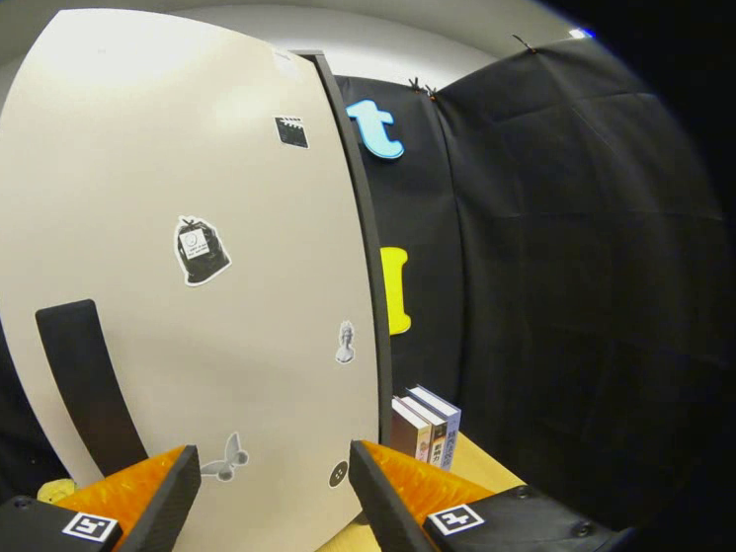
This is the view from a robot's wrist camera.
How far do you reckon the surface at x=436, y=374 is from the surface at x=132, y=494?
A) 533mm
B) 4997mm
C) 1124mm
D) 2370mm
C
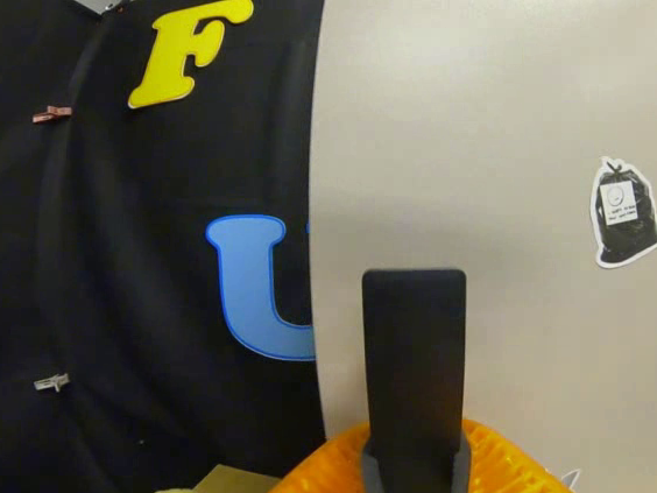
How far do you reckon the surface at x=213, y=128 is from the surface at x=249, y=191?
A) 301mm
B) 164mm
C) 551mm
B
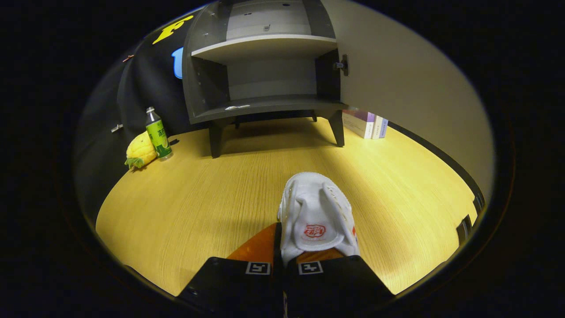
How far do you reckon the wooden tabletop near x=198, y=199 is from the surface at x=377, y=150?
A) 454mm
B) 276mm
A
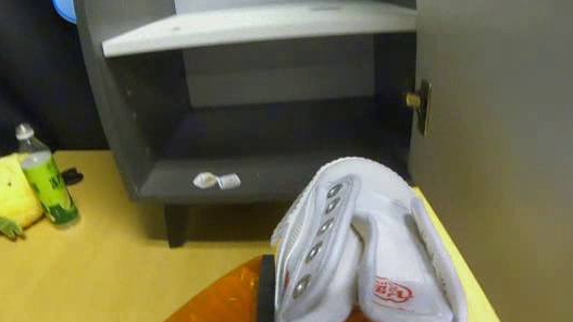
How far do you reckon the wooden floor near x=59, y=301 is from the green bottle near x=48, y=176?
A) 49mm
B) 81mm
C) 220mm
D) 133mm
C
